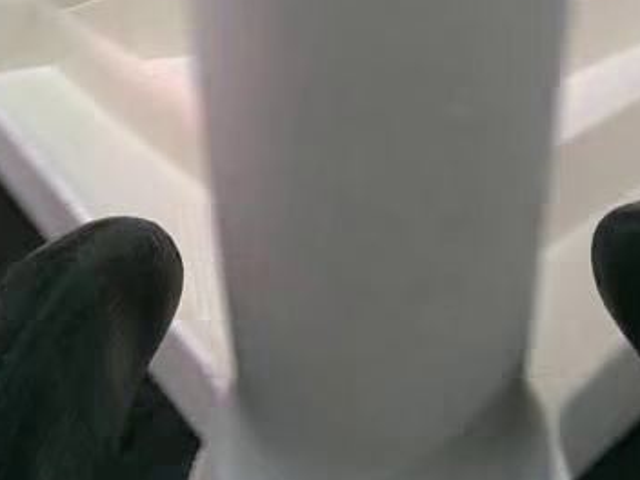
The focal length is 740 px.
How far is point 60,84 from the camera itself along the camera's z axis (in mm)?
282

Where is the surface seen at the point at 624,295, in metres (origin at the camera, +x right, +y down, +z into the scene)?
(0.038, 0.007, 0.091)

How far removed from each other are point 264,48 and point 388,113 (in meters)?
0.012

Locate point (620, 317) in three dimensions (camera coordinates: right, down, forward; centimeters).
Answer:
(3.8, 1.0, 9.4)

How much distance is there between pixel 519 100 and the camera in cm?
6.8

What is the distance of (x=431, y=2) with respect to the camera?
59 mm

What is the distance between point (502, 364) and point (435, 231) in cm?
2.6

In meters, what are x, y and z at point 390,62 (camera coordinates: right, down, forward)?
(0.006, -0.015, 0.060)

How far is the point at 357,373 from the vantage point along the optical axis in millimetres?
80

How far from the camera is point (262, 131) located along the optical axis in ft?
0.220

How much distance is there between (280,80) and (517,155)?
0.97 inches

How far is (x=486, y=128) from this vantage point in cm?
6.6

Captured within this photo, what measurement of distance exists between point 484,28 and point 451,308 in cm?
2.9

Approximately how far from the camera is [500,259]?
0.255 ft

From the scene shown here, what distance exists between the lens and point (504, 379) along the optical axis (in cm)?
8.9

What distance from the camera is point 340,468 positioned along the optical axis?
0.084 metres
